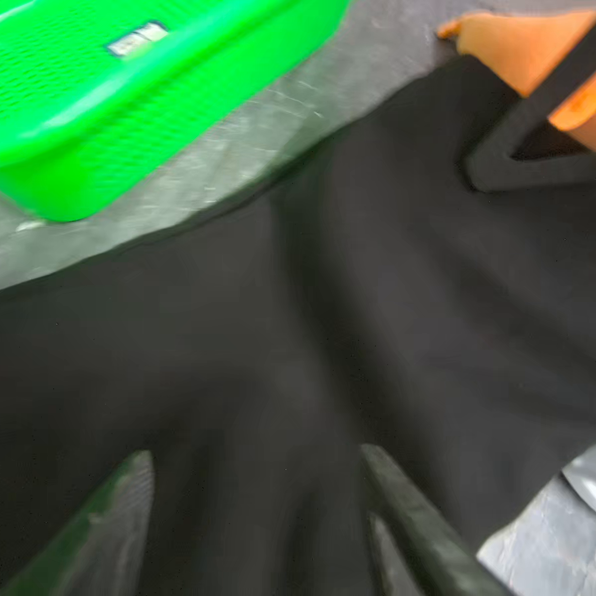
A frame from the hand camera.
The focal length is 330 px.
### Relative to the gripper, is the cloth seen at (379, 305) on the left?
No.

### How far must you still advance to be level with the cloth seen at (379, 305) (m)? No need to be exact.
0.07 meters.

